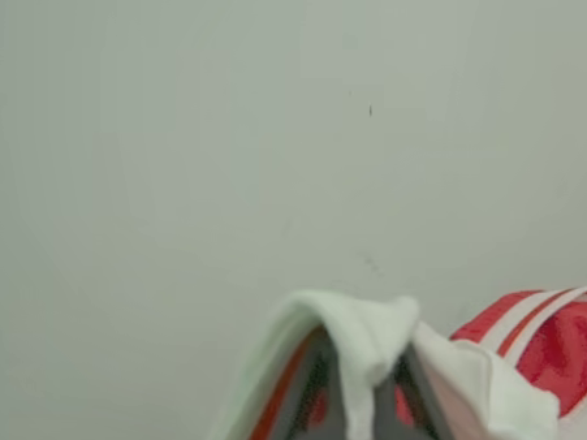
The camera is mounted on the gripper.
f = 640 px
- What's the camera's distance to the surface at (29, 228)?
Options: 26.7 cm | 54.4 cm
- 54.4 cm
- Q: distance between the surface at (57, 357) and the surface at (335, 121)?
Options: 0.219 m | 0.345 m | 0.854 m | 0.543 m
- 0.345 m
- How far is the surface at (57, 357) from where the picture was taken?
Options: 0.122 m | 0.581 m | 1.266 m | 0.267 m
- 0.581 m
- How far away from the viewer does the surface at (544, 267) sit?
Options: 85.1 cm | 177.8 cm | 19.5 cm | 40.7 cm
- 85.1 cm
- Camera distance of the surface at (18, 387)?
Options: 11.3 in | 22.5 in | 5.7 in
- 22.5 in
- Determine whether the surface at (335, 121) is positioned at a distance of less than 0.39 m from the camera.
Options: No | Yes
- No
